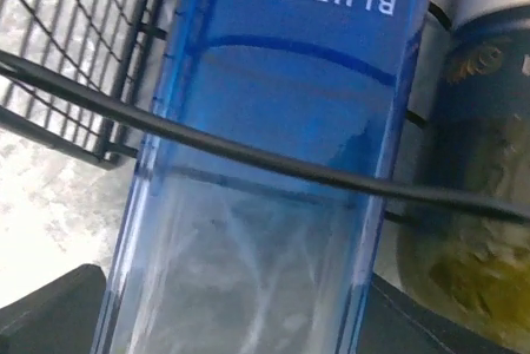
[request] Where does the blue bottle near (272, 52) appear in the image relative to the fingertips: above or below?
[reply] Above
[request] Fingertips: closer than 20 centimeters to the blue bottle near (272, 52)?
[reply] Yes
